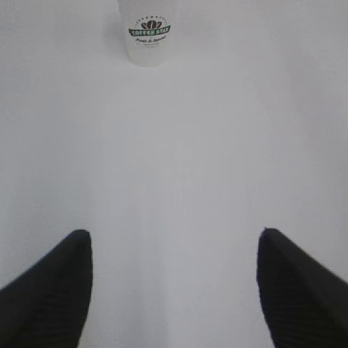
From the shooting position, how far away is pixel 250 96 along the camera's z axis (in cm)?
49.5

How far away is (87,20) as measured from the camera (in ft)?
1.835

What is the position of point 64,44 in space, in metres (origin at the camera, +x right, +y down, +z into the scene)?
(-0.164, -0.194, 0.526)

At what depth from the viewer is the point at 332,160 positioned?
1.455ft

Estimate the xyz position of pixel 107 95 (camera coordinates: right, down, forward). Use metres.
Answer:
(-0.089, -0.106, 0.476)

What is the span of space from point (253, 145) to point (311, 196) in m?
0.091

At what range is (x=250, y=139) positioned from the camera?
1.488 feet

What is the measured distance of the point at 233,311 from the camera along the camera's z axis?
0.338 m

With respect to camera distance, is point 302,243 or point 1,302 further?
point 302,243

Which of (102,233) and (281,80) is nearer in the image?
(102,233)

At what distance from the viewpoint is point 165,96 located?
1.583 feet

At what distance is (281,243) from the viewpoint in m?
0.105

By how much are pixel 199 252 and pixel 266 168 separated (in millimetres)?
138

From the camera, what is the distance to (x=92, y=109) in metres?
0.460

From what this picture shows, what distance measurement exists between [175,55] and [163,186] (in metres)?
0.230

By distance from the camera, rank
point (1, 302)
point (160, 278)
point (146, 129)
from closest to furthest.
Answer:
point (1, 302) → point (160, 278) → point (146, 129)

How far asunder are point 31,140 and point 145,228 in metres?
0.179

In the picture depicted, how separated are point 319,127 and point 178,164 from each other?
0.197m

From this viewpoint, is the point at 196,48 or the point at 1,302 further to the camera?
the point at 196,48

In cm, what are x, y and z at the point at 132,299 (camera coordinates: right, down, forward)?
(-3.9, 11.6, 33.5)

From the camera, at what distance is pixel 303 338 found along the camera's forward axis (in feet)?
0.283

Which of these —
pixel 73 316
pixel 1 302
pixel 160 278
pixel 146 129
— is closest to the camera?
pixel 1 302

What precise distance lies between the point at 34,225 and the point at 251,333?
0.771 feet
